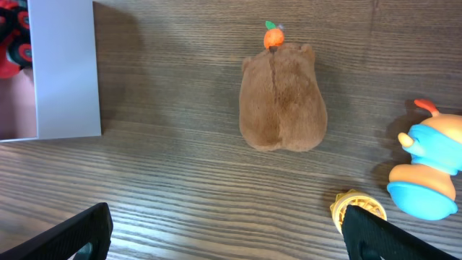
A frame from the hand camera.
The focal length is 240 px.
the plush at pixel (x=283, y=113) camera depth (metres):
0.196
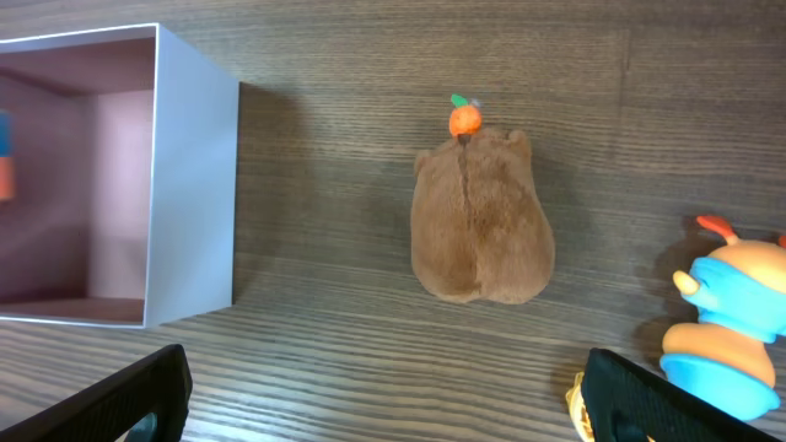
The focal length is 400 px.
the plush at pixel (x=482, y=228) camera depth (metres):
0.207
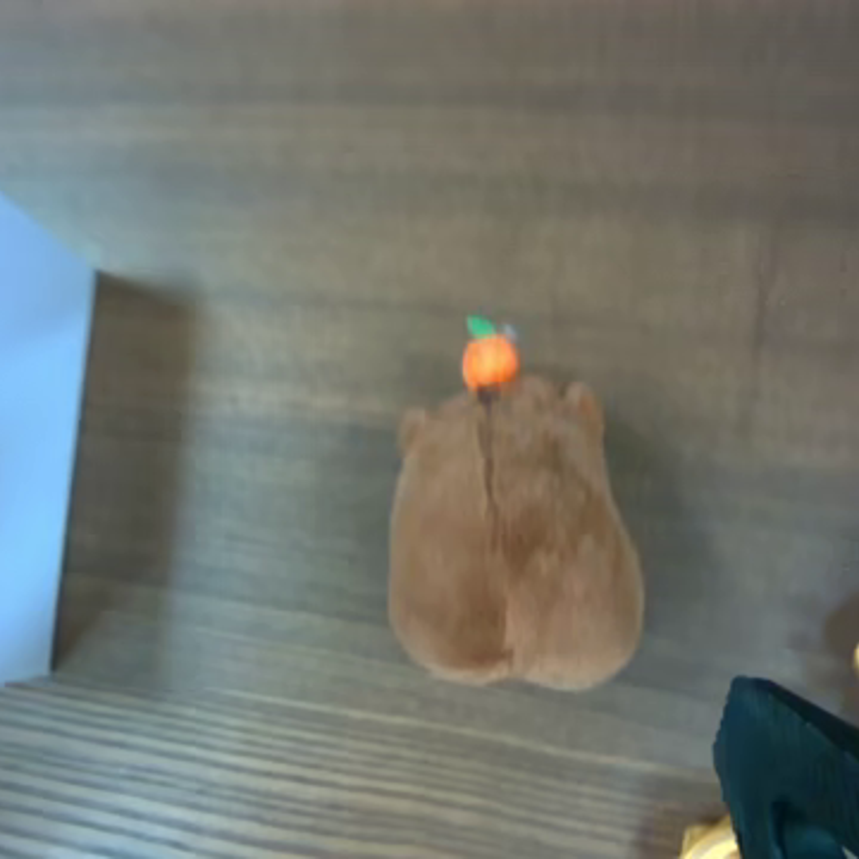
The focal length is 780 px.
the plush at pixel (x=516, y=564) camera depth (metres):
0.231
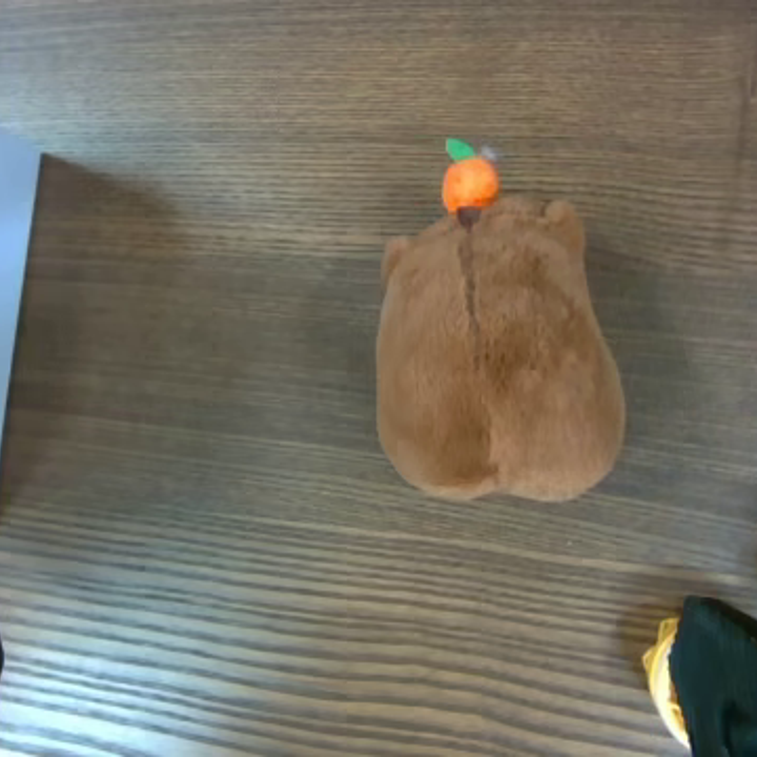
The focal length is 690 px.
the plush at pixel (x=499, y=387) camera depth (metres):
0.205
